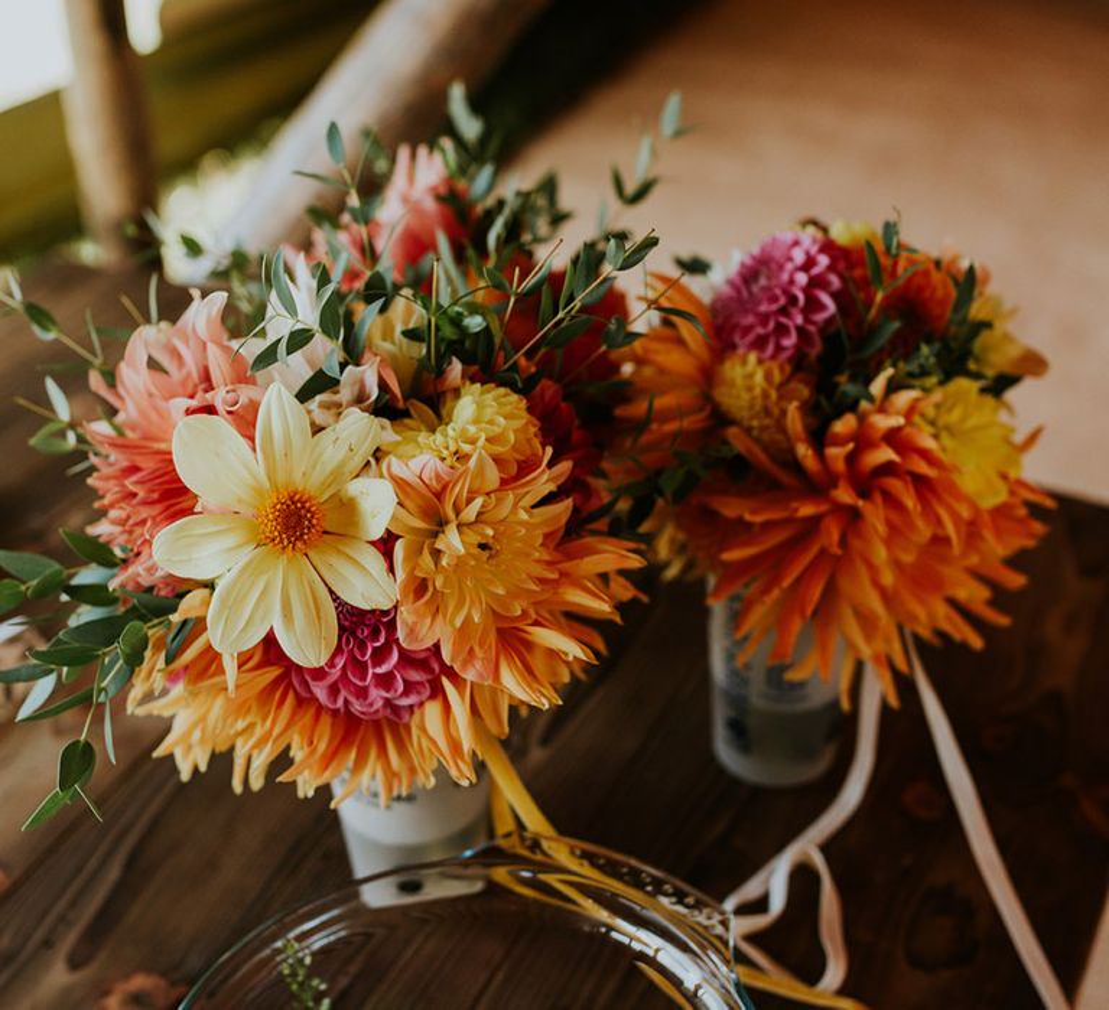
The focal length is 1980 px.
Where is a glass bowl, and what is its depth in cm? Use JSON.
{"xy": [488, 938], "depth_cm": 95.8}
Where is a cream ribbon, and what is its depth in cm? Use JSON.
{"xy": [842, 814], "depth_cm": 106.8}
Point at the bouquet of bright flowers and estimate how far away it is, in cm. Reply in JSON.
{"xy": [835, 443], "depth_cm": 96.0}
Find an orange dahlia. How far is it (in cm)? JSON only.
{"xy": [301, 720], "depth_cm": 87.4}
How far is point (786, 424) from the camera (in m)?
0.971
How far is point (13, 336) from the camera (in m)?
1.392
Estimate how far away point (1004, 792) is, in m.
1.117
